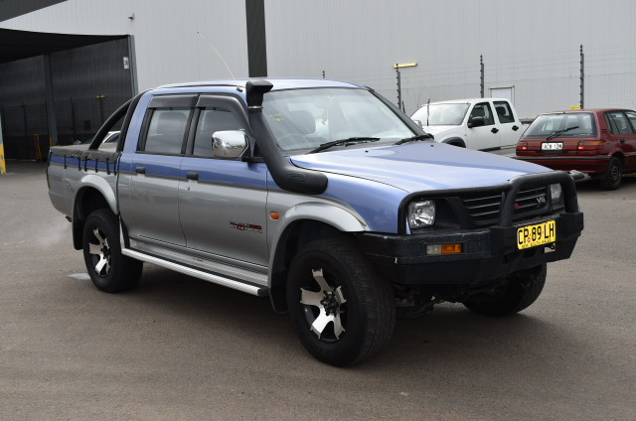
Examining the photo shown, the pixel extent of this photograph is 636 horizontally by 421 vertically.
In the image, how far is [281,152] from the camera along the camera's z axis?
202 inches

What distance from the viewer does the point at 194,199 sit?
569 centimetres

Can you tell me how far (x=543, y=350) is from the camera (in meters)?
4.98

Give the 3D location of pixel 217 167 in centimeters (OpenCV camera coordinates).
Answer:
(-73, -31, 548)

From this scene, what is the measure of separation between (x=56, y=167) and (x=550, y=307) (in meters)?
4.95

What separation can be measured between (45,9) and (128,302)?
119ft

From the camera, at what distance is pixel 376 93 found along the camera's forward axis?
6.32 meters

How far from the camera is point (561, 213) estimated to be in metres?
4.88

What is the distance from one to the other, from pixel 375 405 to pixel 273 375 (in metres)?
0.77

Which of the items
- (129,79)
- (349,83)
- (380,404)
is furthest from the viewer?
(129,79)

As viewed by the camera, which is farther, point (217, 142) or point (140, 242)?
point (140, 242)

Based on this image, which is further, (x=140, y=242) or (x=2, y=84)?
(x=2, y=84)

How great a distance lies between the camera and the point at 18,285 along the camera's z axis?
7.39m

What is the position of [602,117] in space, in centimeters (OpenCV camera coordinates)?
(514, -168, 1366)

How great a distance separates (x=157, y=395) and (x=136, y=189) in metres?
2.43

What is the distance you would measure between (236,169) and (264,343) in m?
1.24

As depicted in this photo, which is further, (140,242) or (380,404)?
(140,242)

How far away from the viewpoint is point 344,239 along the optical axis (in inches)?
184

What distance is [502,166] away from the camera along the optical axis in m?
4.89

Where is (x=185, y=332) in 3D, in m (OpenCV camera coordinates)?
(-0.99, 0.91, 5.63)

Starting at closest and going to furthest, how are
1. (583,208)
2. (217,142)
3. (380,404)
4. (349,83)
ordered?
(380,404), (217,142), (349,83), (583,208)

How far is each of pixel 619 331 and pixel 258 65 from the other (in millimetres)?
26136

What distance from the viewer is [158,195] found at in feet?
19.9
